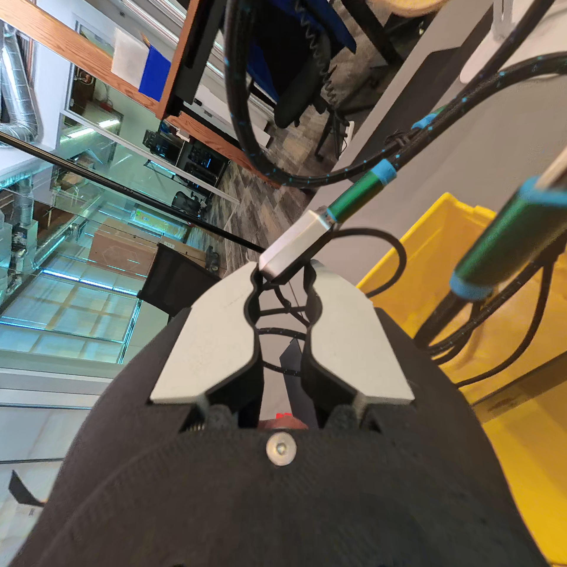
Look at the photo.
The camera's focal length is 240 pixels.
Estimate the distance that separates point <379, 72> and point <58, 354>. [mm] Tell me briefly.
Approximately 6065 mm.

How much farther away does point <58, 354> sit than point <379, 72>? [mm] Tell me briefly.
2484 mm.

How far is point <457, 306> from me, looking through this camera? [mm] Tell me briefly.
Maybe 116 mm.

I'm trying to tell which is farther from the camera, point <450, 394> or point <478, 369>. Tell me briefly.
Looks like point <478, 369>.

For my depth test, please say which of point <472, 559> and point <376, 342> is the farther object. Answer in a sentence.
Point <376, 342> lies farther out.

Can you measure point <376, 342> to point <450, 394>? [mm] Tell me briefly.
Best guess: 23 mm.

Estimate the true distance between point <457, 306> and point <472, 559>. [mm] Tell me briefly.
Estimated: 102 mm.

